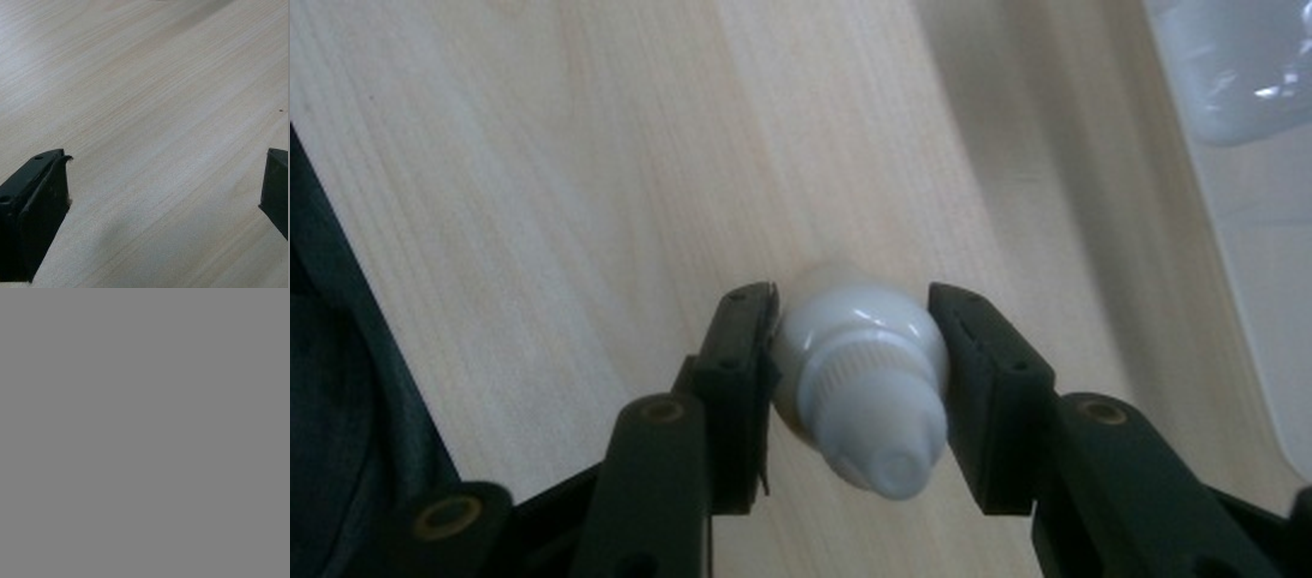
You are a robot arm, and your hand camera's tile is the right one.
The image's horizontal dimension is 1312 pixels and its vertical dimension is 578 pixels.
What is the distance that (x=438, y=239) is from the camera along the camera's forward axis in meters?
0.134

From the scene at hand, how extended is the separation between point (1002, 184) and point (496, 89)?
13.3 centimetres

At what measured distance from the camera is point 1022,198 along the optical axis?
0.141m

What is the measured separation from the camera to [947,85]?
0.137 meters

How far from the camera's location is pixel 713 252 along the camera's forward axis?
0.138m

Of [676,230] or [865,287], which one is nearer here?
[865,287]

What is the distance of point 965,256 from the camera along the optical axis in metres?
0.142

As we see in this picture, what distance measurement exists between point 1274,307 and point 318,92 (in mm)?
261

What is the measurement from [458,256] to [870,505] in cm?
13.0

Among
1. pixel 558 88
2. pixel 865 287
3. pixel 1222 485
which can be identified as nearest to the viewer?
pixel 865 287

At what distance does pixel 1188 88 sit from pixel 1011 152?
55mm

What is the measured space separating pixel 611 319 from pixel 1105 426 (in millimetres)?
115

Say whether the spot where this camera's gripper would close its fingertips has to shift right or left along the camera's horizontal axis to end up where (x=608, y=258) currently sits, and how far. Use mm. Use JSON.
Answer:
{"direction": "left", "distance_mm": 59}

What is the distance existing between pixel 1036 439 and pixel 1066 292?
84 mm

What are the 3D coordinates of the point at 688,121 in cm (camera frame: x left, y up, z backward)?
(2.8, 4.3, -13.4)

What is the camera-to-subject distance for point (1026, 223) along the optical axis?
14.2 cm

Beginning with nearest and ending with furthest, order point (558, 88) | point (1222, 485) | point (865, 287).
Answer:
1. point (865, 287)
2. point (558, 88)
3. point (1222, 485)

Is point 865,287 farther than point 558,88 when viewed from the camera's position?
No

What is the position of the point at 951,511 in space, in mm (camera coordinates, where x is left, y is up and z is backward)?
(-44, -64, -150)

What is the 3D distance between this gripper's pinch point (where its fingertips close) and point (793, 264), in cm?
3.2

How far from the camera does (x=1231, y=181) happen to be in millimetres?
144

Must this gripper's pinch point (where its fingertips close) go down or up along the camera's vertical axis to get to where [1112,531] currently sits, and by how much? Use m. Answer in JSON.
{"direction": "down", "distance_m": 0.017}

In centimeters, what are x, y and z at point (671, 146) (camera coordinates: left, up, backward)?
(3.3, 3.7, -13.5)

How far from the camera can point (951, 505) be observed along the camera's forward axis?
150 millimetres

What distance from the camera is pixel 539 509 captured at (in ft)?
0.201

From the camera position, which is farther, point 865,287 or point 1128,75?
point 1128,75

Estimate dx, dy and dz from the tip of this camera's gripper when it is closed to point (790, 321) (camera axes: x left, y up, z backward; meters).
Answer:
(0.011, 0.001, 0.021)
